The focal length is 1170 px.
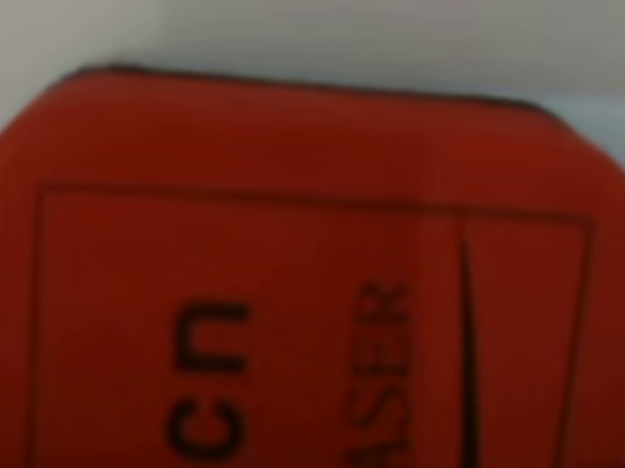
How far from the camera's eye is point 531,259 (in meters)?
0.10

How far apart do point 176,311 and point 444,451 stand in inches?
0.99

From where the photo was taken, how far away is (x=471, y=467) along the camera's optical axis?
0.326 feet

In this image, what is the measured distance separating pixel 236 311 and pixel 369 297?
0.036 ft

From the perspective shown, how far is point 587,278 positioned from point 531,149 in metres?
0.01

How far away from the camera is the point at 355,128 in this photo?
0.311 feet

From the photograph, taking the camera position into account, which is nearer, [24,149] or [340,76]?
[24,149]

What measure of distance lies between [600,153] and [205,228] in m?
0.03

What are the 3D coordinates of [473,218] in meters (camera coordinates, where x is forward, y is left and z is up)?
(0.095, -0.013, 0.001)

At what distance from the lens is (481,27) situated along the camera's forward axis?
0.11 metres

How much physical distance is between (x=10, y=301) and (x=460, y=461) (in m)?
0.04

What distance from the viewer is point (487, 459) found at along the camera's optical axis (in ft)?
0.33

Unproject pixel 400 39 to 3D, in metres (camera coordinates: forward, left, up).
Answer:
(0.112, -0.008, 0.019)

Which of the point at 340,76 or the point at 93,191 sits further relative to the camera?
the point at 340,76

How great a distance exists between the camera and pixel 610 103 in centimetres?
11.5

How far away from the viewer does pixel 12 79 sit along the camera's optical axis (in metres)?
0.11

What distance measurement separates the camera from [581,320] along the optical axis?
9.8 cm

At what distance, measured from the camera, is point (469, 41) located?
4.43 inches

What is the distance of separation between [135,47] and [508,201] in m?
0.04

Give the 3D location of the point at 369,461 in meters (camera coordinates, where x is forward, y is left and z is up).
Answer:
(0.098, -0.005, -0.019)
